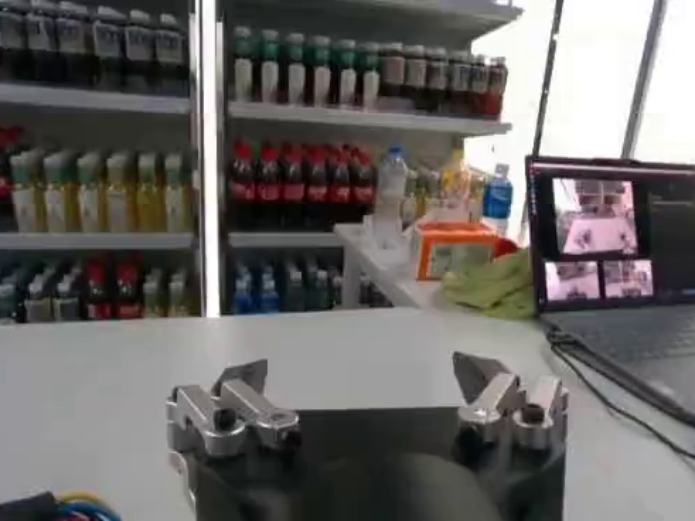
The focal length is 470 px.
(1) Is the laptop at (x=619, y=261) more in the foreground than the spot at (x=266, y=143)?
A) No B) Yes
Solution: B)
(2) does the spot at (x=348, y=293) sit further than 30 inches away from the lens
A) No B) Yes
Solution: B)
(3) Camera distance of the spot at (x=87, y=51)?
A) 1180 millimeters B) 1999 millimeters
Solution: A)
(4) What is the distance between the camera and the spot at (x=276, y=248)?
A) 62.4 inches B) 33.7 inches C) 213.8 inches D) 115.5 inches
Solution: A)
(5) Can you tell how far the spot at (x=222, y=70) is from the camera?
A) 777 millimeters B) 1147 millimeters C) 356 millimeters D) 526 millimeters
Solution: B)
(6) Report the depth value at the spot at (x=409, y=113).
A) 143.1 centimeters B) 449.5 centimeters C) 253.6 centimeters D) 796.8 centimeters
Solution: A)
